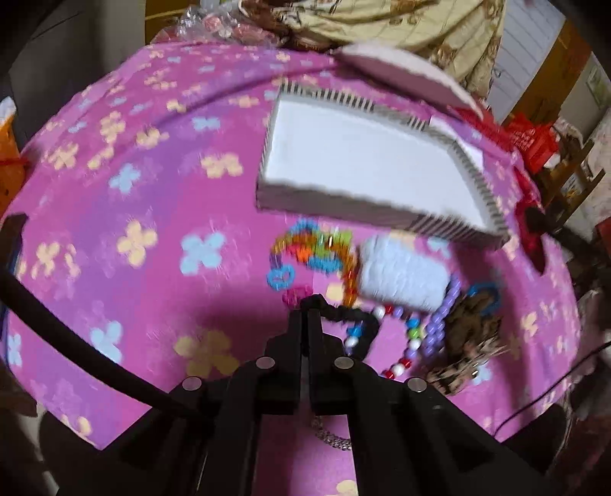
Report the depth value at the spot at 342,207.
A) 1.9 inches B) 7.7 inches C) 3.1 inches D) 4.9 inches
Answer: B) 7.7 inches
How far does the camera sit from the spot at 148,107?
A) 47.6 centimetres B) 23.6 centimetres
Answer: B) 23.6 centimetres
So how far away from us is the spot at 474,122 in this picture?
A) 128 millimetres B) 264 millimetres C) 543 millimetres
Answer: C) 543 millimetres
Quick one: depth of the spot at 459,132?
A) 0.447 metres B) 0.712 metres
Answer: A) 0.447 metres
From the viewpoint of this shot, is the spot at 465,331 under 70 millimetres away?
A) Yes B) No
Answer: B) No
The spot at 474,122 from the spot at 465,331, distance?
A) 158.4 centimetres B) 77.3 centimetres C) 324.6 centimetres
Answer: B) 77.3 centimetres
